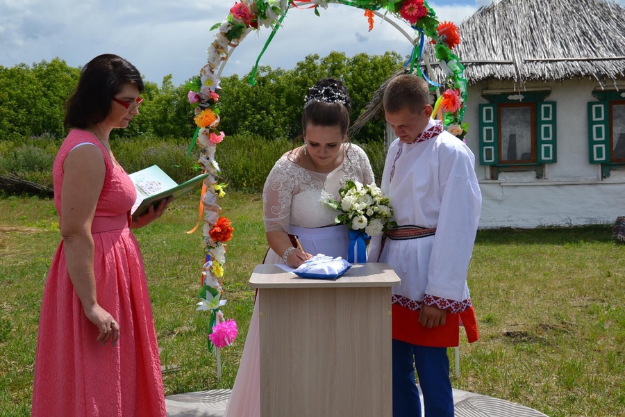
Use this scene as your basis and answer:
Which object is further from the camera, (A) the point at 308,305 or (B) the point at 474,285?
(B) the point at 474,285

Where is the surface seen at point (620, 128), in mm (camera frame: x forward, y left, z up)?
(12023, -5987, 1559)

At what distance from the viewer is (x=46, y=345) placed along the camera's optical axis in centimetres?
272

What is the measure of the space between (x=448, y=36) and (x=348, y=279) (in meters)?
2.45

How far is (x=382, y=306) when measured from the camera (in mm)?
2695

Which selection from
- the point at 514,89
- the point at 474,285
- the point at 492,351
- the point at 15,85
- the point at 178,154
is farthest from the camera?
the point at 15,85

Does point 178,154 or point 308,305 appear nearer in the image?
point 308,305

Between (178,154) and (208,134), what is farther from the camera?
(178,154)

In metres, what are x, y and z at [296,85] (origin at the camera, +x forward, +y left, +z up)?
(33.09, 0.84, 6.56)

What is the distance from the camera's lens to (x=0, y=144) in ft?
85.5

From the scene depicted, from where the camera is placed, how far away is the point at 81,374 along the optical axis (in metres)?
2.63

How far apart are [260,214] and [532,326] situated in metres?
9.36

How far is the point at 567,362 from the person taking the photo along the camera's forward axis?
5000 millimetres

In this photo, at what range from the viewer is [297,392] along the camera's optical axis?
2.72m

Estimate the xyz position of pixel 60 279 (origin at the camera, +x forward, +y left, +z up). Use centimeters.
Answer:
(270, 110, -31)

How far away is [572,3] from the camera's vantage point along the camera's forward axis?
1268cm

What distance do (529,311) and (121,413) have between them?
197 inches

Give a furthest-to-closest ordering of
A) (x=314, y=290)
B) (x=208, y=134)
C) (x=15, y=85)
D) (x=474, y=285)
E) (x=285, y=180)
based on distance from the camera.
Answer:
(x=15, y=85) > (x=474, y=285) > (x=208, y=134) > (x=285, y=180) > (x=314, y=290)

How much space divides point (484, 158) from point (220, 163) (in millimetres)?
9161

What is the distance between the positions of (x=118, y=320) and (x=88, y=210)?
0.54 m

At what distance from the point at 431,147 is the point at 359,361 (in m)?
1.09

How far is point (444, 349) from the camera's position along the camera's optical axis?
3.06 meters

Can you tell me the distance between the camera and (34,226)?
43.7 ft
